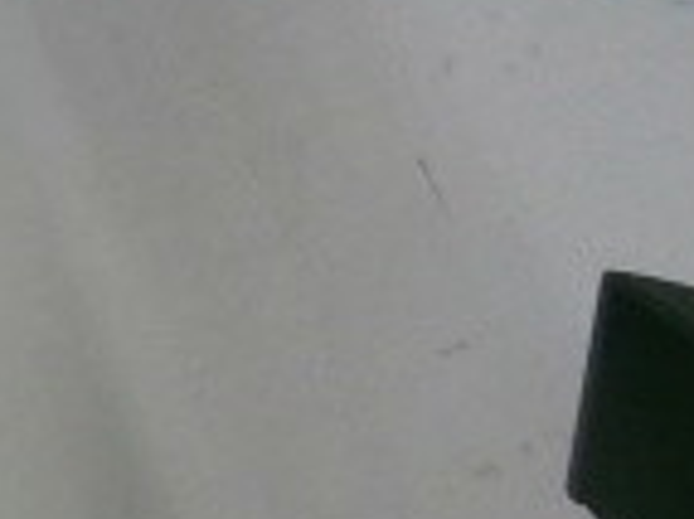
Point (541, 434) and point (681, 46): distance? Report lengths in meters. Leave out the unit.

0.106

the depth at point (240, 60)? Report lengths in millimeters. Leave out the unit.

260

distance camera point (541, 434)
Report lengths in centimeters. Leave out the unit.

24.9

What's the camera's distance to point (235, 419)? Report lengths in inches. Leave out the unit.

9.2

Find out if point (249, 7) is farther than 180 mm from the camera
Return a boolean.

True

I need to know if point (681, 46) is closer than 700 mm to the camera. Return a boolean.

True

